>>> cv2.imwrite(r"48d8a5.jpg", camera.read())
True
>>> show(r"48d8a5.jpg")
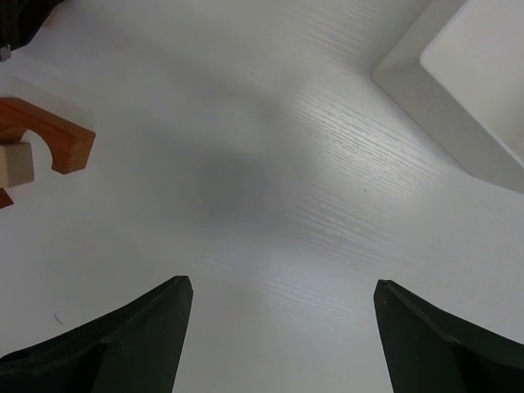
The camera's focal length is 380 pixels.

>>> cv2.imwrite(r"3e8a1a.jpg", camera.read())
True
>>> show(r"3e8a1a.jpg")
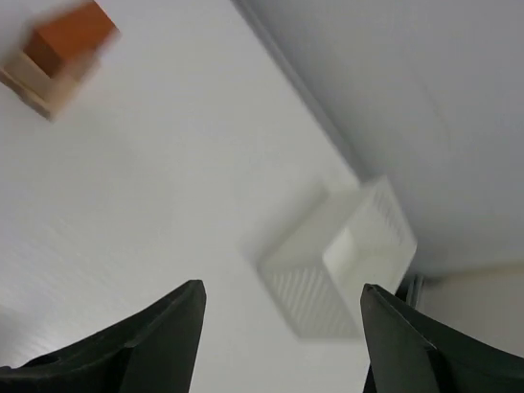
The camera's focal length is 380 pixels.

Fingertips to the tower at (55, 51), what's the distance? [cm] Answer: 24.4 centimeters
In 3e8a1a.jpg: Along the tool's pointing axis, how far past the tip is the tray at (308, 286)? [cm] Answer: 15.3 centimeters
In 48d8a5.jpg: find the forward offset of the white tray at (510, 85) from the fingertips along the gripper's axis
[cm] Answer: 18.0 centimeters
